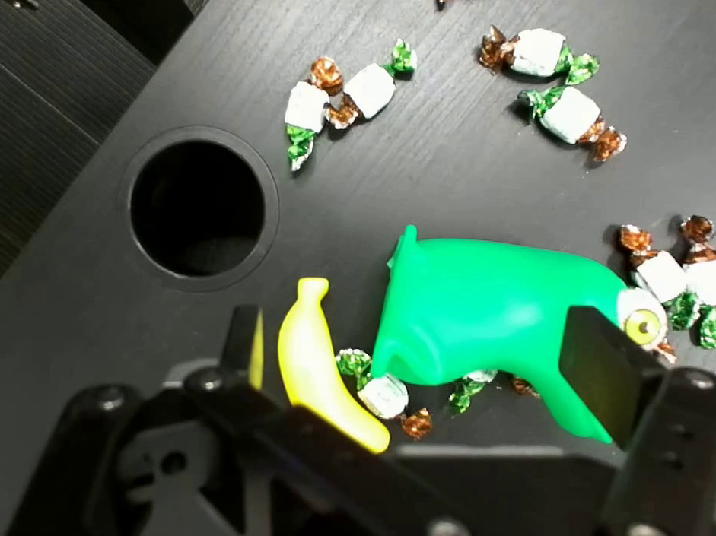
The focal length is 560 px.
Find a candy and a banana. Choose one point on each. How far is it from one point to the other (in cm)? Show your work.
Candy: pixel (536, 54), depth: about 28.0 cm
Banana: pixel (306, 354), depth: about 28.5 cm
Difference in the image plane: about 19.1 cm
Depth difference = 28.5 - 28.0 = 0.5 cm
Total distance = sqrt(difference in the image plane^2 + depth difference^2) = sqrt(19.1^2 + 0.5^2) = 19.1 cm
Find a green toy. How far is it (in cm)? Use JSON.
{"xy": [482, 295], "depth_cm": 24.3}
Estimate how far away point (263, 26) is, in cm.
29.4
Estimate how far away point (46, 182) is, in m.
1.074
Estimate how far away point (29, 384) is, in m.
0.311
